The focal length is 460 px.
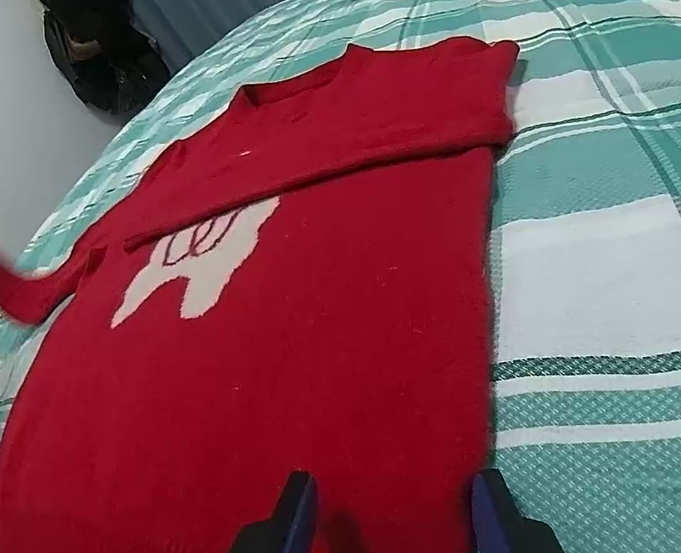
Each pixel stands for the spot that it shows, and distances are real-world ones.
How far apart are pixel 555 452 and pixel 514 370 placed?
1.20 inches

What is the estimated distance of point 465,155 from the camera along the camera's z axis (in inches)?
9.18

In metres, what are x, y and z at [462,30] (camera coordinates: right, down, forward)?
(0.112, -0.254, 0.406)

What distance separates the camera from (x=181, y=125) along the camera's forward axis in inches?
24.49

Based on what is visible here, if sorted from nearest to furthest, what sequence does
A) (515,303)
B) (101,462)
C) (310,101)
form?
(515,303) < (101,462) < (310,101)

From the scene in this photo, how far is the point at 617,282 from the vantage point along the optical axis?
0.136m

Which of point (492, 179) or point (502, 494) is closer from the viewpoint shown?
point (502, 494)

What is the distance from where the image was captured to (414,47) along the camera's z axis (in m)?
0.415

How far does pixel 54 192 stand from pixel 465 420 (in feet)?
8.053

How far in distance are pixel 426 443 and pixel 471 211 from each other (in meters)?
0.109

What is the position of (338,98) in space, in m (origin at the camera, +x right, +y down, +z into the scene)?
(-0.005, -0.154, 0.376)

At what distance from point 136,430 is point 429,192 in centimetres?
17.8

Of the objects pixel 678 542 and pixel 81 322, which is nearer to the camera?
pixel 678 542

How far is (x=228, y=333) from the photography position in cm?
20.1

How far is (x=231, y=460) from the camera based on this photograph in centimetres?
15.3

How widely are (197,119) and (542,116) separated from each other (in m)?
0.490

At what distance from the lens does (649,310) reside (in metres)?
0.124

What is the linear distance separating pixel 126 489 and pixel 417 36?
47.3 cm

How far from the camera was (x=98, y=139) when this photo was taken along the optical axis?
2278 millimetres

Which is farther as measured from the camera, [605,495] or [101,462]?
[101,462]

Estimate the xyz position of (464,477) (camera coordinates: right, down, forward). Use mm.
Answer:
(33, 54, 113)

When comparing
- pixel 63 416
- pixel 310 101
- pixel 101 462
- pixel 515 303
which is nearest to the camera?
pixel 515 303

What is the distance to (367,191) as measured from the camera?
0.242m
